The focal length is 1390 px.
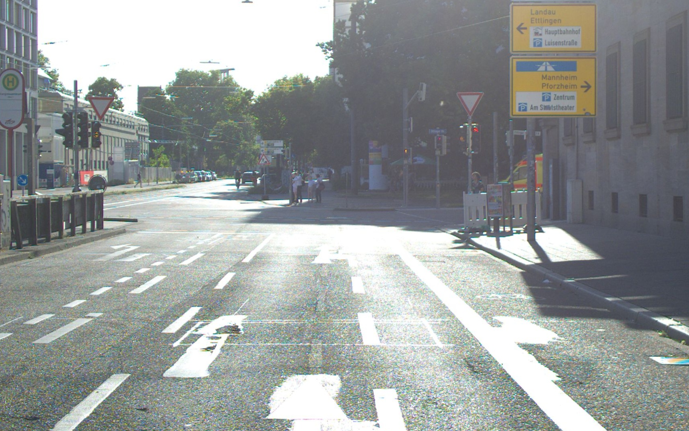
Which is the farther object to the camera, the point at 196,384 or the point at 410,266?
the point at 410,266

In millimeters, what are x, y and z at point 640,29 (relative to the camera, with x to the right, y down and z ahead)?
(7368, -4586, 34452)

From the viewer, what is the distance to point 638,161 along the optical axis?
34.7 m

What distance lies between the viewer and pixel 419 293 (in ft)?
59.3

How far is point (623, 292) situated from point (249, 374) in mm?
8196

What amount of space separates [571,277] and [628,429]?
39.9 feet

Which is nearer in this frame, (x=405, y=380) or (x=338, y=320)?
(x=405, y=380)

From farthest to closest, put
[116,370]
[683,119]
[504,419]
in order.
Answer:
[683,119]
[116,370]
[504,419]

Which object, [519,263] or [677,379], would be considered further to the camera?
[519,263]

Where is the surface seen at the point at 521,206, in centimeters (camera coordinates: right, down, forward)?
(483, -24, 3786)

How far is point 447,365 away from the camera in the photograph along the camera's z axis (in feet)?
36.9

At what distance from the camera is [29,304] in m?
16.3

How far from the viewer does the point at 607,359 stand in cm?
1167

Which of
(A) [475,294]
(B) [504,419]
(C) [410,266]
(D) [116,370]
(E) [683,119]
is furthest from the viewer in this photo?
(E) [683,119]

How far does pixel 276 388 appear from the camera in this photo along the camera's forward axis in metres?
9.97

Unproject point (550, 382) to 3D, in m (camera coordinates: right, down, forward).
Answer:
(1.54, 1.23, 10.33)

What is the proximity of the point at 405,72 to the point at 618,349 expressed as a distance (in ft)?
223

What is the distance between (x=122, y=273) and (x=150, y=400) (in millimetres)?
12258

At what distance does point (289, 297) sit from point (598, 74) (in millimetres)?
16148

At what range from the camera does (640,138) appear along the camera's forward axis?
113ft

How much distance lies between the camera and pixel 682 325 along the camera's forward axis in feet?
45.5

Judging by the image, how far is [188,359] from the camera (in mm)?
11656

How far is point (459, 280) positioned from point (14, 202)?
9478 mm
